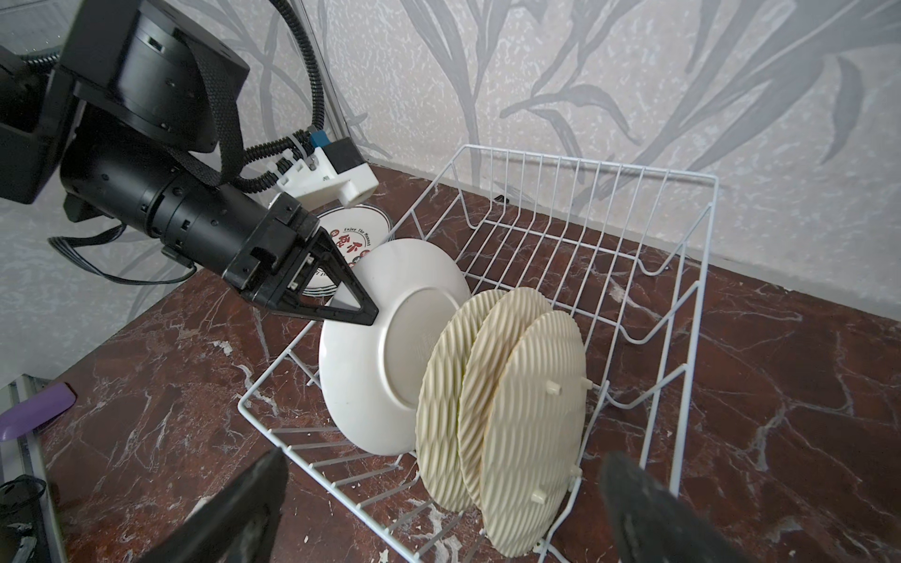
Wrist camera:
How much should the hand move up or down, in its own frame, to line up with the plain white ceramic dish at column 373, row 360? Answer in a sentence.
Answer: It's 8.8 centimeters down in the gripper's frame.
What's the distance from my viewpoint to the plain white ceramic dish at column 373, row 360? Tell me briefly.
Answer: Depth: 27.1 centimeters.
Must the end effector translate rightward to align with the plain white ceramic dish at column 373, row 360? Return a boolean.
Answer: false
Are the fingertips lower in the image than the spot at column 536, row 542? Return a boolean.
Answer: False.
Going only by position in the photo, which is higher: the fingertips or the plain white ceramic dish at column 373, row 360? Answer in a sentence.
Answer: In the photo, the plain white ceramic dish at column 373, row 360 appears higher than the fingertips.
